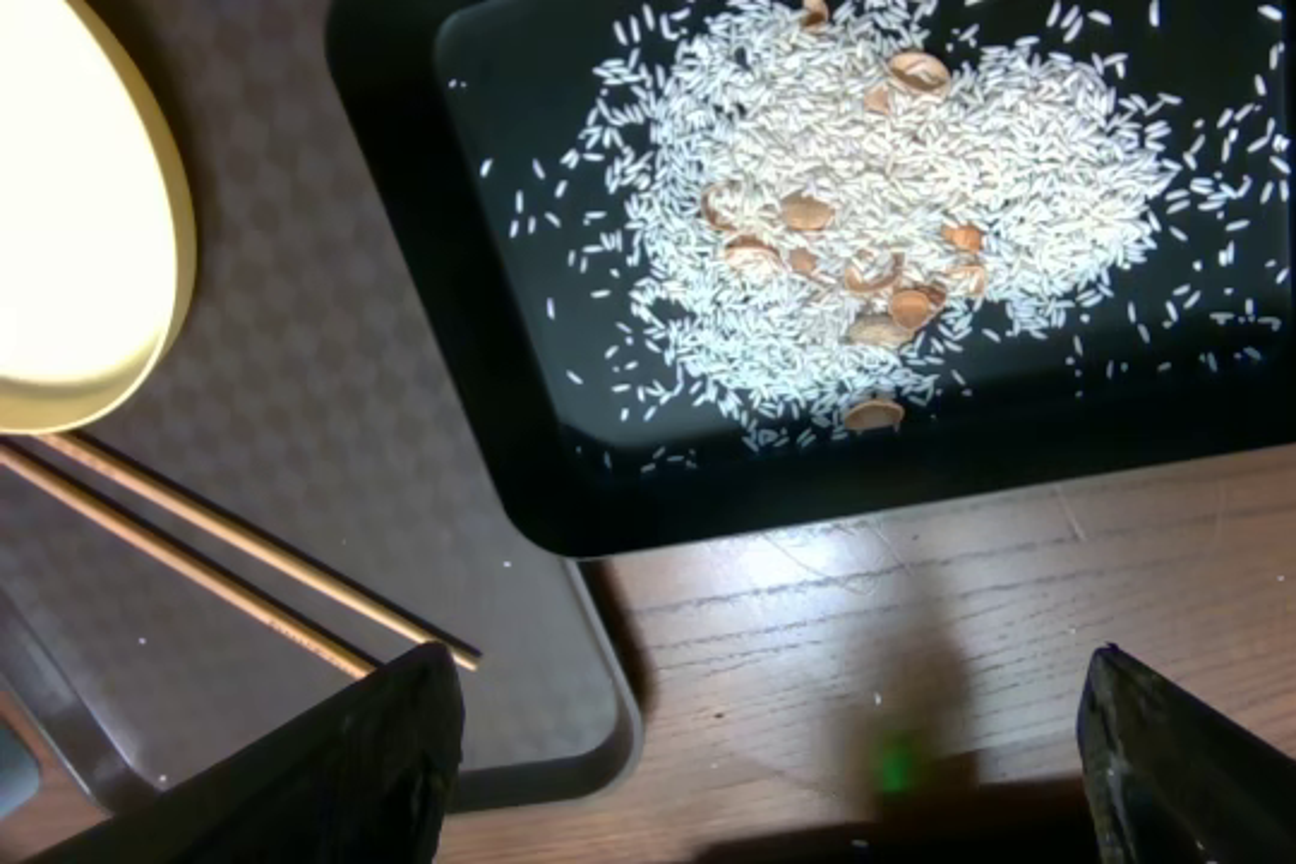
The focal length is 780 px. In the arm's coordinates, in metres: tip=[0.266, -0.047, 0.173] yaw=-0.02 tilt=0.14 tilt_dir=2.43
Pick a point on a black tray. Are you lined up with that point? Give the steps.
Black tray: pixel (1052, 423)
Where the gripper would land: (821, 353)
Offset right in the image ~ 0.078 m
Offset up in the image ~ -0.020 m
Image right, in the arm's axes = (cos(yaw), sin(yaw)) = (cos(-0.02), sin(-0.02)) = (1.000, -0.020)
Image up, in the arm's axes = (-sin(yaw), cos(yaw)) = (0.020, 1.000)
Move = offset right * image right + offset up * image up = 0.078 * (1.000, -0.020) + (-0.020) * (0.020, 1.000) = (0.078, -0.022) m
New position = tip + move = (0.266, -0.047) + (0.078, -0.022) = (0.344, -0.069) m
Distance to move = sqrt(0.078**2 + (-0.022)**2) = 0.081 m
Lined up (within 0.02 m)? 0.081 >= 0.02, so no
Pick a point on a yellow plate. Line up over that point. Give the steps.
Yellow plate: pixel (99, 238)
Where the gripper would land: (821, 353)
Offset right in the image ~ -0.269 m
Offset up in the image ~ 0.034 m
Image right, in the arm's axes = (cos(yaw), sin(yaw)) = (cos(-0.02), sin(-0.02)) = (1.000, -0.020)
Image up, in the arm's axes = (-sin(yaw), cos(yaw)) = (0.020, 1.000)
Move = offset right * image right + offset up * image up = -0.269 * (1.000, -0.020) + 0.034 * (0.020, 1.000) = (-0.268, 0.039) m
New position = tip + move = (0.266, -0.047) + (-0.268, 0.039) = (-0.002, -0.008) m
Distance to move = sqrt((-0.268)**2 + 0.039**2) = 0.271 m
Lined up to begin with (within 0.02 m)? 0.271 >= 0.02, so no
